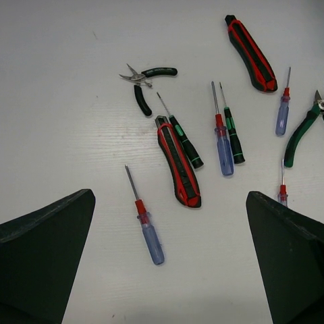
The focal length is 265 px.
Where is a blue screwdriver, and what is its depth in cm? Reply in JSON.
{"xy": [148, 233], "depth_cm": 40.3}
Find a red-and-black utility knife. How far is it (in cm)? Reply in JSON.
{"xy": [179, 162], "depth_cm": 41.8}
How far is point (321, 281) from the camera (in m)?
0.073
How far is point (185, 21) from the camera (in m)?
0.474
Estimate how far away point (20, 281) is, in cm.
8.2
